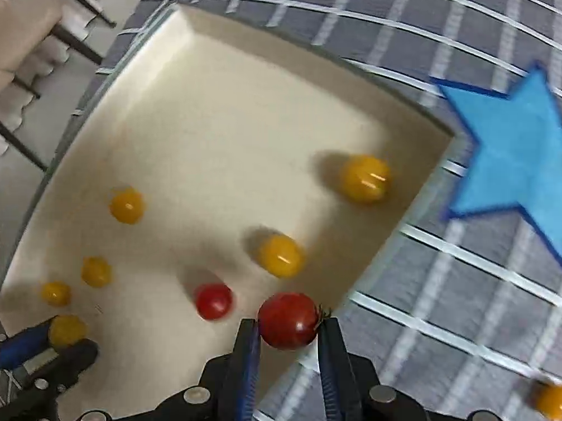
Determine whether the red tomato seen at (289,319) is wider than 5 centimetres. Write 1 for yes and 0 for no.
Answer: 0
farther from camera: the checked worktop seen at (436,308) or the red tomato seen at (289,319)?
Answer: checked worktop
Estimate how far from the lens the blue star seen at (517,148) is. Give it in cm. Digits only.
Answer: 16.2
